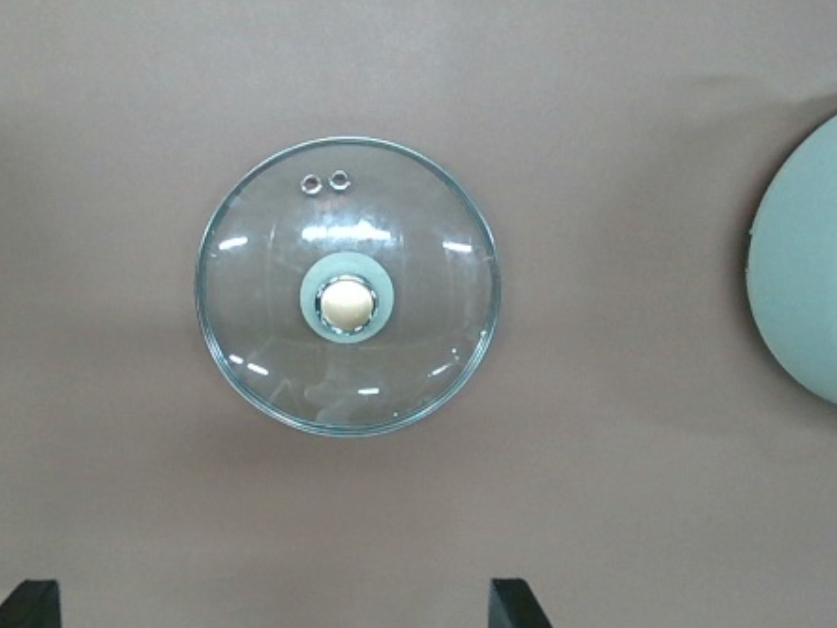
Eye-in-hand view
<question>Horizontal alignment with the lid at 348,276 requires moving which way, left or right? Reply in plain English.</question>
<answer>I'm going with right.</answer>
<question>Homework: given the wrist camera view, must the robot's hand move up or down to point directly at the lid at 348,276? Reply in plain English.</question>
<answer>Move up in the image.</answer>
